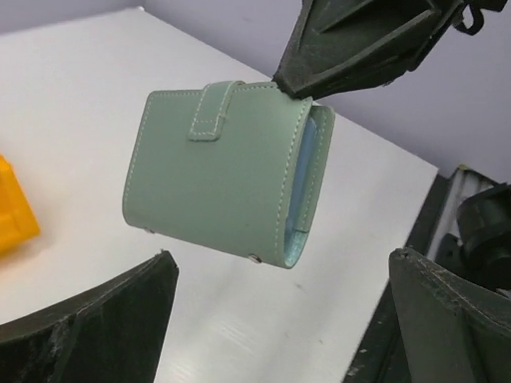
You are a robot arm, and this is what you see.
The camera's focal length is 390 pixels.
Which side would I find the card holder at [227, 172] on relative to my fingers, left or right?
Left.
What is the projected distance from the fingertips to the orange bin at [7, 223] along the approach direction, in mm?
Approx. 131 millimeters.
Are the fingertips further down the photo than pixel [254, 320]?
No.
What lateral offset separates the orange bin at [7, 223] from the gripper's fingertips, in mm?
255 millimeters to the left.
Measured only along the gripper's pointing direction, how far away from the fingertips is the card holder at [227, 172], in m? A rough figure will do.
Approx. 0.04 meters.
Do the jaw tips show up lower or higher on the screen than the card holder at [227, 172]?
Lower.
